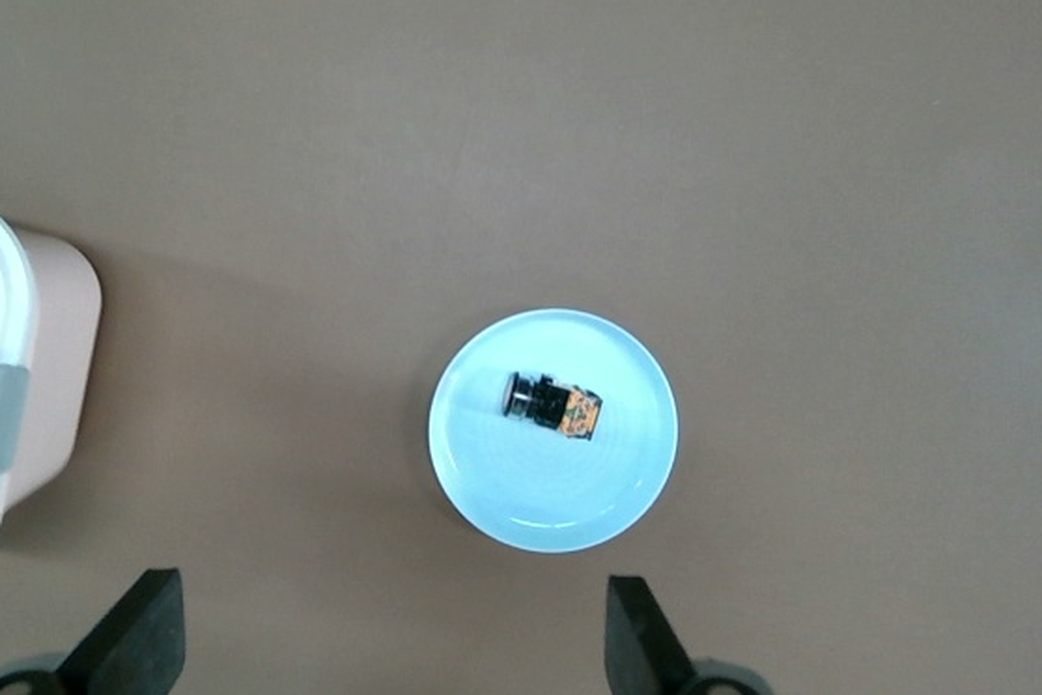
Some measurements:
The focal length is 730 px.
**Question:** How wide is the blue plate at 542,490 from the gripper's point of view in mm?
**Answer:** Around 186mm

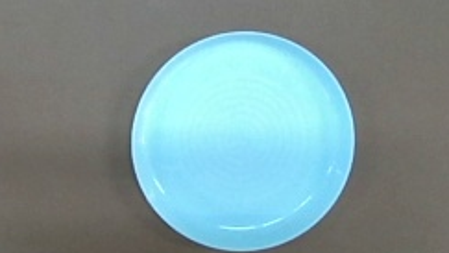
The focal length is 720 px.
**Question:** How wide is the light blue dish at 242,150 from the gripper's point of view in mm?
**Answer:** Around 185mm

